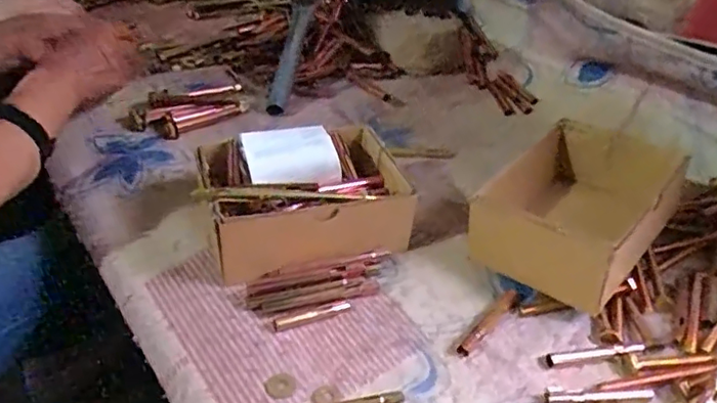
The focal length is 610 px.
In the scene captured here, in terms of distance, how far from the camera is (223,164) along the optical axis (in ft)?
1.879

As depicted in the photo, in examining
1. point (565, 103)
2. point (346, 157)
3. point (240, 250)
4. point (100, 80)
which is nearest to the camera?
point (240, 250)

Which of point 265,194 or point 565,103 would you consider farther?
point 565,103

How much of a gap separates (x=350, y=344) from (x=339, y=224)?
104 millimetres

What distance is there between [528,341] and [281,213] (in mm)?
235

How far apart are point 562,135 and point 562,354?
0.253 meters

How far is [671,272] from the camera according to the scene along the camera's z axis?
1.940ft

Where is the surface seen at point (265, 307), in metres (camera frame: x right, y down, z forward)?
(-0.078, 0.090, 0.514)

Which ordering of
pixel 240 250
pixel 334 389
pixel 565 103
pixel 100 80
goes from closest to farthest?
pixel 334 389, pixel 240 250, pixel 100 80, pixel 565 103

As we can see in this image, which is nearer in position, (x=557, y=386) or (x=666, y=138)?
(x=557, y=386)

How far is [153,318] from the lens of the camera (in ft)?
1.705

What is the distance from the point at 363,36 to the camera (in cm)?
88.7

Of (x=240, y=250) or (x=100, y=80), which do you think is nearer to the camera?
(x=240, y=250)

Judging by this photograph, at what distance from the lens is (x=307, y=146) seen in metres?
0.569

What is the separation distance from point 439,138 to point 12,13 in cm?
55.4

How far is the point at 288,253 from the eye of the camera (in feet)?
1.770

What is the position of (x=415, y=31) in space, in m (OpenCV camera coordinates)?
(0.084, -0.251, 0.894)

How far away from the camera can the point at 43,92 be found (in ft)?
2.281

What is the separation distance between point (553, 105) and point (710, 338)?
0.410 metres

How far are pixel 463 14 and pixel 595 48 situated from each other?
20.9 centimetres

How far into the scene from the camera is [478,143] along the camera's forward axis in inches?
30.47

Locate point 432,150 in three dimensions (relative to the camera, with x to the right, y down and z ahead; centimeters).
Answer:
(9.3, -6.3, 75.9)

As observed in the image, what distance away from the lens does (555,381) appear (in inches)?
19.06
